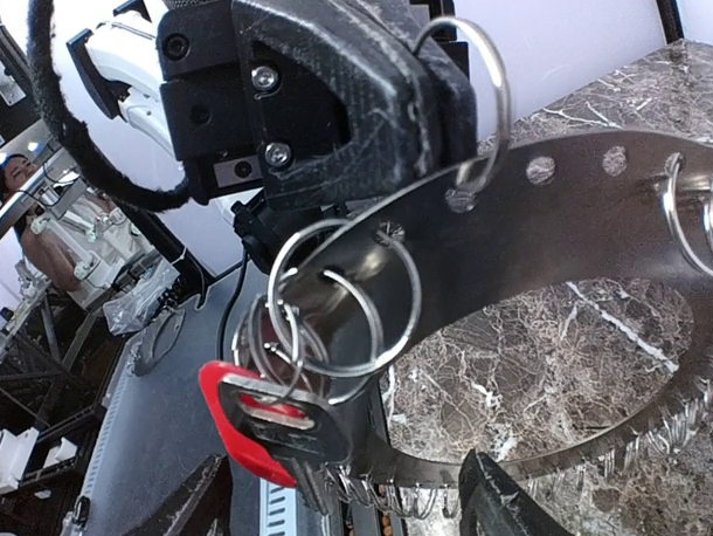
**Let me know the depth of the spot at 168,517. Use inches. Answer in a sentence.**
In camera coordinates, the spot at 168,517 has a depth of 2.4 in.

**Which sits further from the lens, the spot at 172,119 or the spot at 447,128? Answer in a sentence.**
As for the spot at 447,128 and the spot at 172,119, the farther away is the spot at 172,119.

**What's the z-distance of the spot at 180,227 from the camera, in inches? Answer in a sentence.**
From where the picture was taken, the spot at 180,227 is about 25.6 in away.

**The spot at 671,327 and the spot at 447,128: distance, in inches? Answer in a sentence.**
The estimated distance from the spot at 447,128 to the spot at 671,327 is 11.3 in.

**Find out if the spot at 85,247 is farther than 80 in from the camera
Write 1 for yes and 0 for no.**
0

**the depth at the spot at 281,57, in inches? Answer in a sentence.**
Relative to the camera, the spot at 281,57 sits at a depth of 3.5 in.

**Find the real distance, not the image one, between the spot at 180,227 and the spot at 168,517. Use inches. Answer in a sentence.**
The distance from the spot at 180,227 to the spot at 168,517 is 26.0 in.

